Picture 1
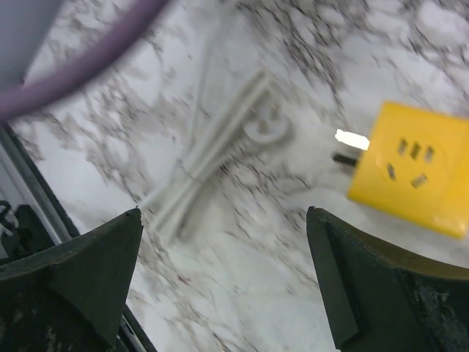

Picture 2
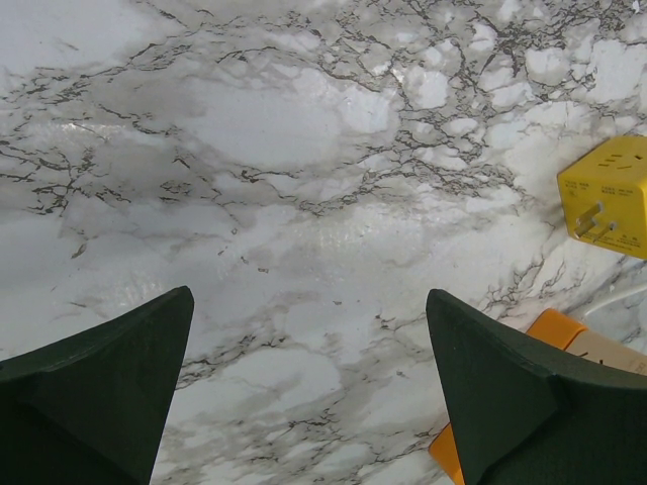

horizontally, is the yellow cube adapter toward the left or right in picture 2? right
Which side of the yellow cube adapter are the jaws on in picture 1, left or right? left
